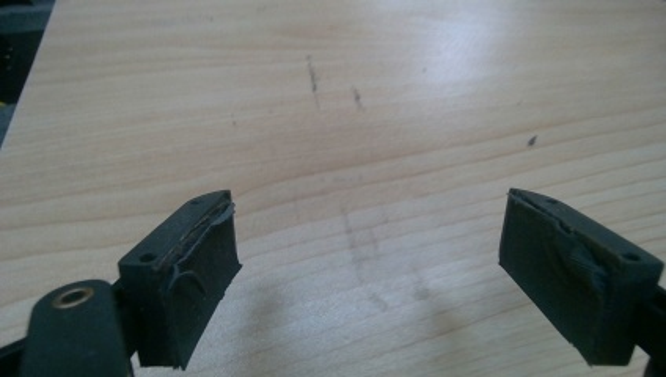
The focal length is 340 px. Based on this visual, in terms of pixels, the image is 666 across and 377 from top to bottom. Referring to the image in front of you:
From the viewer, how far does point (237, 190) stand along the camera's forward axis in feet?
0.484

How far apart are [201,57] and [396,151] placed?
0.125 metres

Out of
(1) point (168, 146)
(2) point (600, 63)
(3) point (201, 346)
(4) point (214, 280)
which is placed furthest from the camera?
(2) point (600, 63)

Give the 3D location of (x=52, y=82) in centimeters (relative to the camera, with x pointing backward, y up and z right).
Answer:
(-18.1, 5.7, -15.0)

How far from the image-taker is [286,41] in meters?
0.203

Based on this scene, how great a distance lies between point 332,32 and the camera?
208 millimetres

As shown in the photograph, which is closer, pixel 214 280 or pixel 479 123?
pixel 214 280

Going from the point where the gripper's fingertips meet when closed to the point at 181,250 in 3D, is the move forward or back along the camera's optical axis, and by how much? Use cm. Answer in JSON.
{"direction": "back", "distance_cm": 4.3}

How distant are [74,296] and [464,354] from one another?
0.112 metres

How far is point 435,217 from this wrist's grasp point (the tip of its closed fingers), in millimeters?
44

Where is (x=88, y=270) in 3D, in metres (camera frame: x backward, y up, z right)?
(-0.128, -0.032, -0.092)

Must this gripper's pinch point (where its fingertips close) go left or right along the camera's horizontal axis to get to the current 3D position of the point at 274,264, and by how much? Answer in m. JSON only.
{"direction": "left", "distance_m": 0.033}

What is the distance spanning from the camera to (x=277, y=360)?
113mm

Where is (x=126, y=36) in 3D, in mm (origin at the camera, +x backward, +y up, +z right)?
(-203, 91, -124)

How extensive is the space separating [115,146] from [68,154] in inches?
0.82

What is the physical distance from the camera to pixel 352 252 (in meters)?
0.133

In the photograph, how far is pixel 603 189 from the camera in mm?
150

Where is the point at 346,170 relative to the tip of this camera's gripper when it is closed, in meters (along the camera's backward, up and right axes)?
(-0.041, 0.015, -0.004)

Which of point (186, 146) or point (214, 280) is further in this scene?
point (186, 146)

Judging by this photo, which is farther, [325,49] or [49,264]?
[325,49]

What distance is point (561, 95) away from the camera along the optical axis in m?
0.182

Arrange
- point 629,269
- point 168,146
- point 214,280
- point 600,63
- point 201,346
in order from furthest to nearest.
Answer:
point 600,63 → point 168,146 → point 201,346 → point 214,280 → point 629,269

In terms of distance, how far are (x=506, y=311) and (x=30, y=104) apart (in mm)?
240

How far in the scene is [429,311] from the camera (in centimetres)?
12.2

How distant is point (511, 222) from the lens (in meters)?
0.091

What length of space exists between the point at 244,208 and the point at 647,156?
0.189 metres

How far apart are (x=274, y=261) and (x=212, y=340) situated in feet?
0.111
